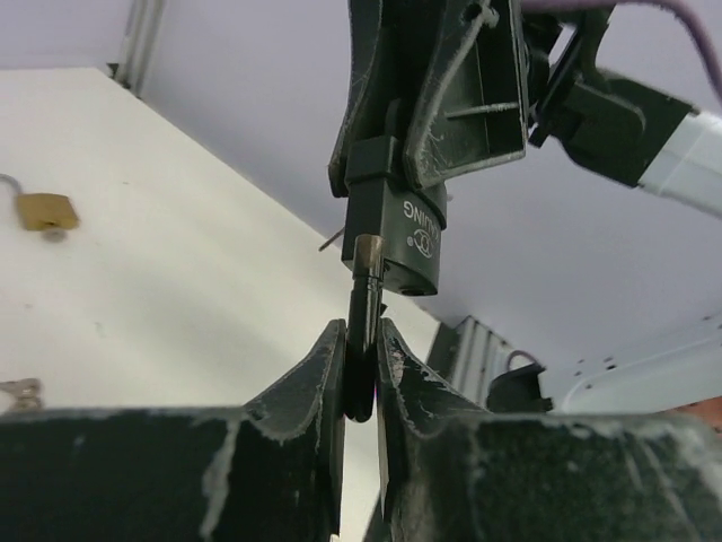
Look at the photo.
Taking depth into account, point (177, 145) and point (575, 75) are 24 inches apart.
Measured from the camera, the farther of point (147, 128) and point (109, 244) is point (147, 128).
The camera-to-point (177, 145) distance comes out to 27 inches.
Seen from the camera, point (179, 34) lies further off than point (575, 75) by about 19 inches.
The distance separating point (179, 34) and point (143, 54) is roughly 3 inches.
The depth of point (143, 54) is 30 inches.
